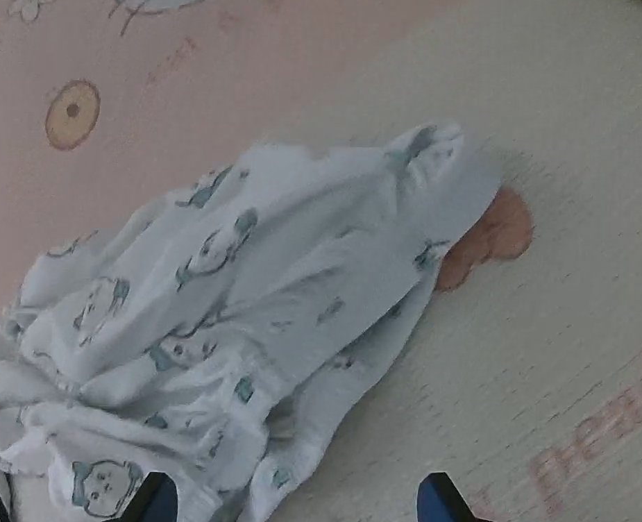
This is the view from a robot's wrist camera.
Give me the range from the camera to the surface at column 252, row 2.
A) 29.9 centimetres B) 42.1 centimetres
A
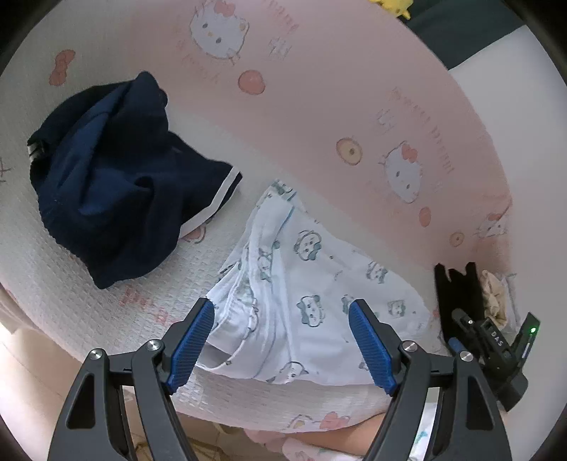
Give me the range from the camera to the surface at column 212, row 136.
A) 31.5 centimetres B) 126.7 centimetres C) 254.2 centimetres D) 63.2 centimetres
A
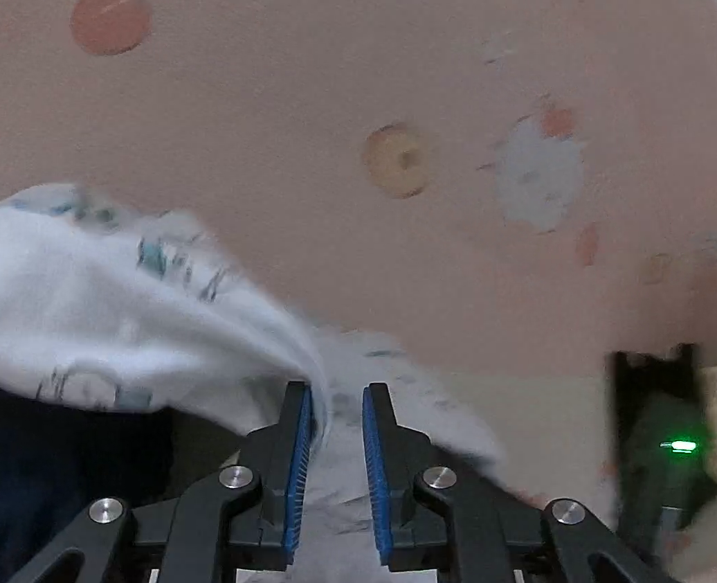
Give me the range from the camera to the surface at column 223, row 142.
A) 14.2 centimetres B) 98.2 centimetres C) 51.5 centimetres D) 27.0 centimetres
D
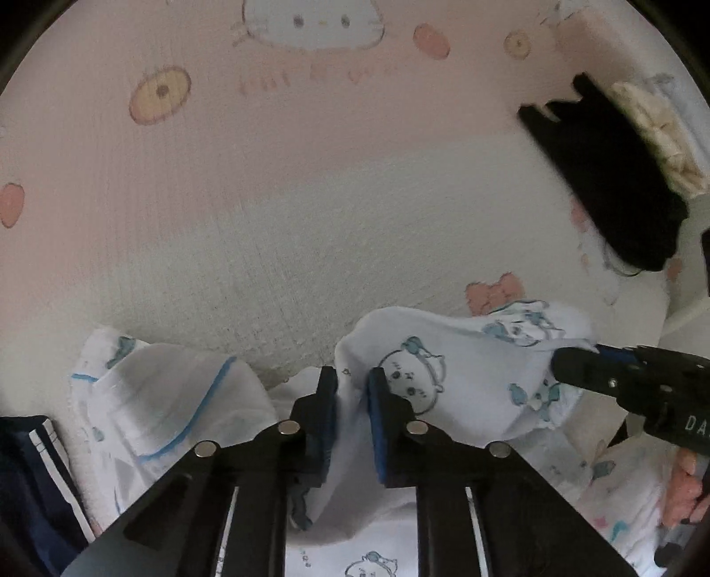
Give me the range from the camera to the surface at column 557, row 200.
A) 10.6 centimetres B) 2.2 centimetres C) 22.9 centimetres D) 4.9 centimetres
C
